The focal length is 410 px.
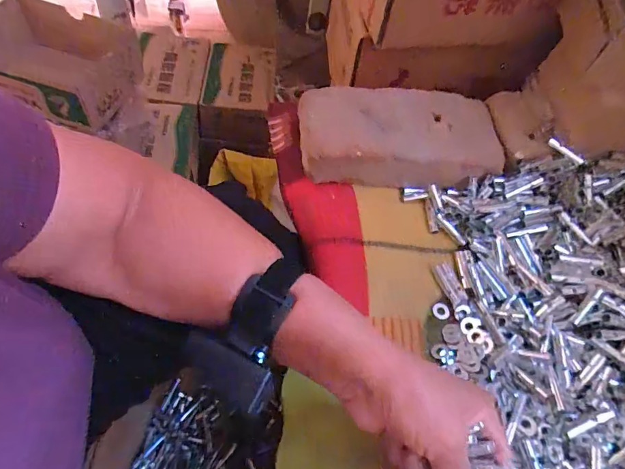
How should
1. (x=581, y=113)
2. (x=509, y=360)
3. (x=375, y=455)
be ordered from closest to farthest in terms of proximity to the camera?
(x=375, y=455)
(x=509, y=360)
(x=581, y=113)

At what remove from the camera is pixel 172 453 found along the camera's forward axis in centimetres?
50.5

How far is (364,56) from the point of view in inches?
20.15

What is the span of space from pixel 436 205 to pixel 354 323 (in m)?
0.252

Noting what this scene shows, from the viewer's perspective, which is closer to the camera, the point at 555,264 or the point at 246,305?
the point at 246,305

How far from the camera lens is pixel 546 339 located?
1.270ft

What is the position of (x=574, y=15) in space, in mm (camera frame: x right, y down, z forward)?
(290, -243, 476)

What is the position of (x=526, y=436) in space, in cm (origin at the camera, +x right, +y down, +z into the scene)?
(17.6, 16.7, 35.2)

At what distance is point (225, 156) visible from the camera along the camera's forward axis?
72.7 centimetres

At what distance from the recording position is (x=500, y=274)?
0.435 m

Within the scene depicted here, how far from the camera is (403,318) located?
1.346 ft

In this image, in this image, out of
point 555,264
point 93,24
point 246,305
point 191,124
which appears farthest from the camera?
point 191,124

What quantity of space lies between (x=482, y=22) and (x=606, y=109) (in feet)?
0.540

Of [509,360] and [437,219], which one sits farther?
[437,219]

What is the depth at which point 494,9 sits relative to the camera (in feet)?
1.559

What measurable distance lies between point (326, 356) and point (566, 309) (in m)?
0.273

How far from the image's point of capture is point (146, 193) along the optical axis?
0.976ft

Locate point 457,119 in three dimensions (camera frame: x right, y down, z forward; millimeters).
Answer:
(170, -135, 498)

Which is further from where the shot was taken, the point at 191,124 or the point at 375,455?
the point at 191,124

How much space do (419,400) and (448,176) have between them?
11.55 inches

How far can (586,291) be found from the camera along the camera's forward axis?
419 millimetres

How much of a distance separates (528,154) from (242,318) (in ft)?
1.263

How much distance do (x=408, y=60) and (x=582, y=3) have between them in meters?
0.186
